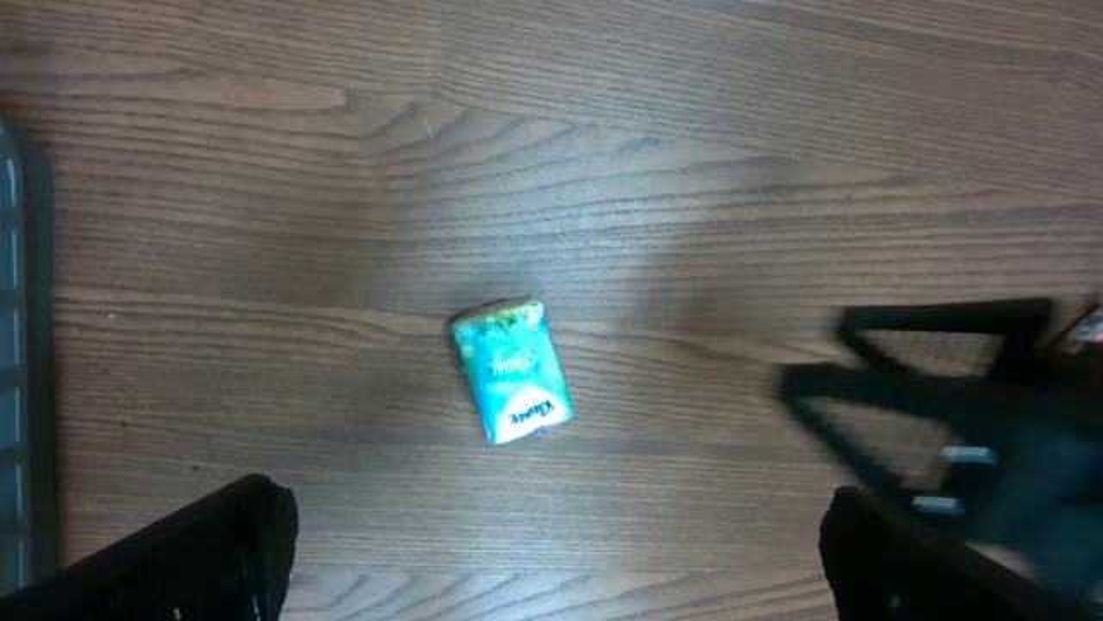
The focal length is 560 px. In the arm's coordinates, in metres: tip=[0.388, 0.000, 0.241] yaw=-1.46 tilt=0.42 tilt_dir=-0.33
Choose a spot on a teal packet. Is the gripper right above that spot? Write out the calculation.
Teal packet: at (500, 330)
Going straight down, the gripper lands at: (478, 344)
Error right in the image ~ 0.012 m
Error up in the image ~ 0.009 m
Image right, in the arm's axes = (cos(yaw), sin(yaw)) = (cos(-1.46), sin(-1.46)) = (0.111, -0.994)
Image up, in the arm's axes = (-sin(yaw), cos(yaw)) = (0.994, 0.111)
Move = error right * image right + error up * image up = 0.012 * (0.111, -0.994) + 0.009 * (0.994, 0.111) = (0.010, -0.011) m
Target = tip + move = (0.388, 0.000) + (0.010, -0.011) = (0.398, -0.011) m
Length of the move = sqrt(0.010**2 + (-0.011)**2) = 0.015 m
Lined up (within 0.02 m)? 0.015 < 0.02, so yes
